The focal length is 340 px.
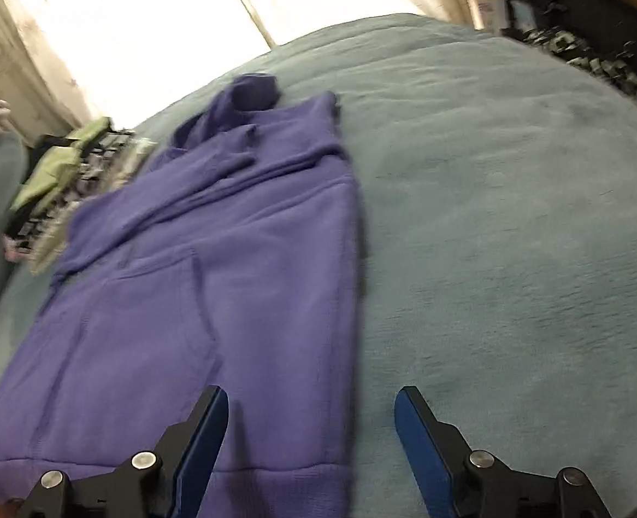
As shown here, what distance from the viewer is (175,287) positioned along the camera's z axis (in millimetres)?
282

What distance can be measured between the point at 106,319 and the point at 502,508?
362mm

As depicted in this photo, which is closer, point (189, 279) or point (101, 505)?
point (101, 505)

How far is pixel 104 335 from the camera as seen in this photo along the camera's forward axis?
0.927 feet

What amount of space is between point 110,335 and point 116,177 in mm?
572

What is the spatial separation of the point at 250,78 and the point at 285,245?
526mm

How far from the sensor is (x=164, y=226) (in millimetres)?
409

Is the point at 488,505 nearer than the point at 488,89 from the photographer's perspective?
Yes

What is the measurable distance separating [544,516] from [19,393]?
0.51 meters

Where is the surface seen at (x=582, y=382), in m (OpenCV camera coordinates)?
(0.145, 0.059, 0.132)

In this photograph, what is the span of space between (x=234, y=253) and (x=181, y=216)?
164 millimetres

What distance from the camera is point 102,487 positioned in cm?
5.4

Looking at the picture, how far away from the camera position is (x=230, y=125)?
0.58m

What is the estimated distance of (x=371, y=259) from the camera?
0.25m

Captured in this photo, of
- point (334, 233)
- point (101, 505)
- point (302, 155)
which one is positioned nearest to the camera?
point (101, 505)

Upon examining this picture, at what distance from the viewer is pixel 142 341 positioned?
0.26 meters

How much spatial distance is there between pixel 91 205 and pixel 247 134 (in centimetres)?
38.6

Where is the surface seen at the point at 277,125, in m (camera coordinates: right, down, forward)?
(-0.061, -0.208, 0.492)

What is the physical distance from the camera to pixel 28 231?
0.63 meters

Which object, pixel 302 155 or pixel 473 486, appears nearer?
pixel 473 486

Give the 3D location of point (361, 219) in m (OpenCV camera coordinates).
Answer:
(0.037, -0.035, 0.291)

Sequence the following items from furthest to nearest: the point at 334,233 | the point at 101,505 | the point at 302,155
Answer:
the point at 302,155 > the point at 334,233 > the point at 101,505

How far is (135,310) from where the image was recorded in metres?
0.29
